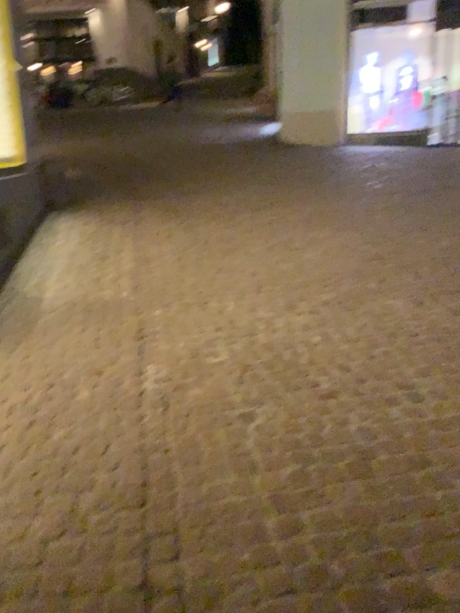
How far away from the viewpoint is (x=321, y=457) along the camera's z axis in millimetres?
2130

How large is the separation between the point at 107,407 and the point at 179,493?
63cm

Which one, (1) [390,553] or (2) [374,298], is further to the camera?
(2) [374,298]

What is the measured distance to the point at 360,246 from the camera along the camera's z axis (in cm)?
453

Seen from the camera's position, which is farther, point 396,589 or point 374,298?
point 374,298

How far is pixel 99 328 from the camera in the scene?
319cm

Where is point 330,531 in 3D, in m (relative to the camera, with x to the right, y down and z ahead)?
(0.31, 0.69, 1.79)

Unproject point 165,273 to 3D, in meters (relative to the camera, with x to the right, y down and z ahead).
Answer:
(-0.45, -0.23, 4.01)

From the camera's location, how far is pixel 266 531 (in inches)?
70.9

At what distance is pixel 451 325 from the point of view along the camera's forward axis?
3219 mm

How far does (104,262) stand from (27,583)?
2.86 metres

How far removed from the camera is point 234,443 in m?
2.22

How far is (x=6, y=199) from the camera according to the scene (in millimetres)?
4021

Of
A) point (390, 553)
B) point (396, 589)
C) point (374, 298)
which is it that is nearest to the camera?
point (396, 589)

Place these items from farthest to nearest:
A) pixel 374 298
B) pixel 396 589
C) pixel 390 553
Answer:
pixel 374 298 → pixel 390 553 → pixel 396 589

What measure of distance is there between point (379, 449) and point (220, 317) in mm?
1393

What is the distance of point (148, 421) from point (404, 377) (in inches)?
46.4

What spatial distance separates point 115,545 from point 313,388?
1.16m

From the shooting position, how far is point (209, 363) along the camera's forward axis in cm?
283

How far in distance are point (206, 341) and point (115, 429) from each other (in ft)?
2.84

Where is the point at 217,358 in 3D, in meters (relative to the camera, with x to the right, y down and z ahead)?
(-0.06, 0.26, 2.88)

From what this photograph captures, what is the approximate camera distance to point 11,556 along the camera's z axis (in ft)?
5.49
